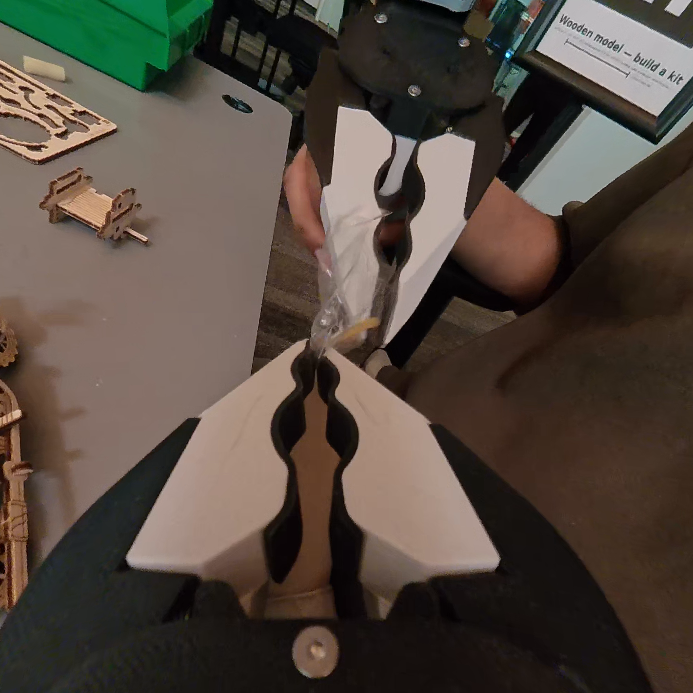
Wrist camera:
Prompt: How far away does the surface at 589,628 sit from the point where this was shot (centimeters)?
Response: approximately 5.5 cm

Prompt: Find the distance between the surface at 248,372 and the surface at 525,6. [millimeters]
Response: approximately 6174 mm

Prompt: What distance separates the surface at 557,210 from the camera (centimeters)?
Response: approximately 280.9 cm

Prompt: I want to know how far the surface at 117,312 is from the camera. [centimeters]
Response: approximately 19.8 cm

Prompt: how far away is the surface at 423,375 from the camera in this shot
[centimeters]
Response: approximately 30.9 cm

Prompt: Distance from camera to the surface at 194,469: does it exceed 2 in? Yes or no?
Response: yes

